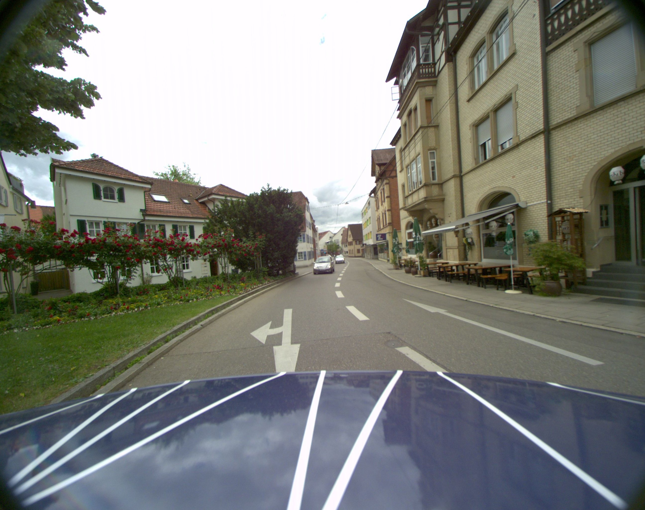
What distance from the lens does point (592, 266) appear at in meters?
6.69

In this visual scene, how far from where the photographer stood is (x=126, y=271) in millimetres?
8507

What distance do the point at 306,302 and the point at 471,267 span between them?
8.83m

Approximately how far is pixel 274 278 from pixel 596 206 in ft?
46.7

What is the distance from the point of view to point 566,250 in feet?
21.4

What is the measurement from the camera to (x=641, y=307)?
536cm

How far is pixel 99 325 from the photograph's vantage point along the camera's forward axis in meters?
5.46

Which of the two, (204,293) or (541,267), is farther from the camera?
(204,293)

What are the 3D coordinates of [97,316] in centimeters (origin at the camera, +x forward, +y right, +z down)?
(634, -632, 164)

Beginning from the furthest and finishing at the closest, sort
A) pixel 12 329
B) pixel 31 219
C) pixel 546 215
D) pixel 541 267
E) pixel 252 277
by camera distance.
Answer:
pixel 31 219
pixel 252 277
pixel 546 215
pixel 541 267
pixel 12 329

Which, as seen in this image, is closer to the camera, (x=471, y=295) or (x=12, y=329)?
(x=12, y=329)

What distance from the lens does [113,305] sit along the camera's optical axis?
7419mm

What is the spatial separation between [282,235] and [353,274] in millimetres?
7477

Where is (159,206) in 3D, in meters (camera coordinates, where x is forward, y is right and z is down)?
(18.58, -13.47, -4.20)

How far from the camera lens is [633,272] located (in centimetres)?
613

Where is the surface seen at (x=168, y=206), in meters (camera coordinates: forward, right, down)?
(19.09, -13.12, -4.26)

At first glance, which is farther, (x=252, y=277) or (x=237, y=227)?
(x=237, y=227)

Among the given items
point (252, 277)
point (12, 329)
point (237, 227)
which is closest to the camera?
point (12, 329)

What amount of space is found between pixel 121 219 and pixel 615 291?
78.6 feet

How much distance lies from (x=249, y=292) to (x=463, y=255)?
1099 cm

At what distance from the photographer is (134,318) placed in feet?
19.6

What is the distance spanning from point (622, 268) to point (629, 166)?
3090mm

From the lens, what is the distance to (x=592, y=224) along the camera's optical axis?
6637 millimetres
